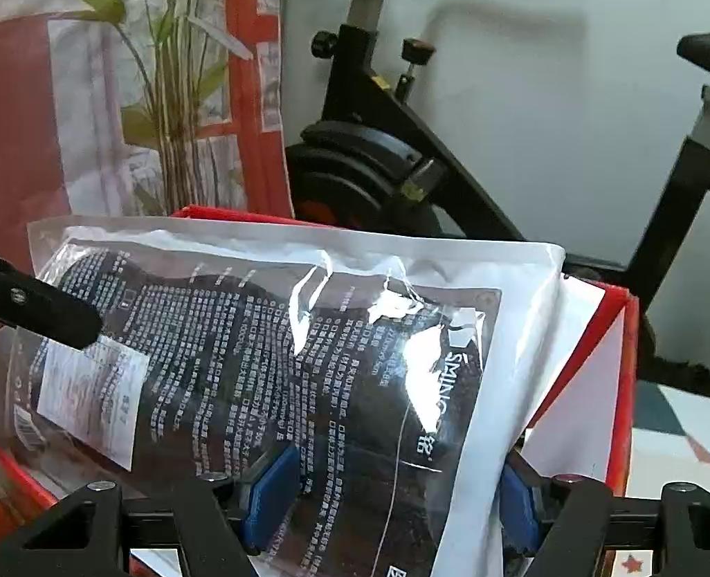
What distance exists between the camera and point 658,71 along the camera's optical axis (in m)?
0.803

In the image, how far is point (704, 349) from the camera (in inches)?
37.97

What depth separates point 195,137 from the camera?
685mm

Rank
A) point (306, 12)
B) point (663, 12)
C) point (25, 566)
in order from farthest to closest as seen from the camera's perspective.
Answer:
point (306, 12), point (663, 12), point (25, 566)

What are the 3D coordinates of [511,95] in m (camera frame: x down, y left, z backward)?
(-0.404, -0.315, -0.980)

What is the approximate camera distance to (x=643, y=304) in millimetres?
738

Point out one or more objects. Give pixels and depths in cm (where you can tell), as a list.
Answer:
- red box (611, 403): 18.3 cm
- potted plant (167, 56): 60.0 cm
- packet (277, 361)

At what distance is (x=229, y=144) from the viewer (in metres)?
0.741

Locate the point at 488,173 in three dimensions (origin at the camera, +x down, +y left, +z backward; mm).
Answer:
(-250, -284, -1072)

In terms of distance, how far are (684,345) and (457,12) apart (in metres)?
0.885

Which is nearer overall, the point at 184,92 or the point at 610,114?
the point at 184,92

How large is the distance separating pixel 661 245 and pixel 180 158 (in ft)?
2.337

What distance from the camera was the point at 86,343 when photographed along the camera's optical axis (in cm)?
18.0

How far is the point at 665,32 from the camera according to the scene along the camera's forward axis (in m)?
0.765

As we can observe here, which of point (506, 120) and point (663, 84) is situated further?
point (506, 120)

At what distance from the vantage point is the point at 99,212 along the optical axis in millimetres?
587

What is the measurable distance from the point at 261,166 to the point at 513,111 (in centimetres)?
53.7

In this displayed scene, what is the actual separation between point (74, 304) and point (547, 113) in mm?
991
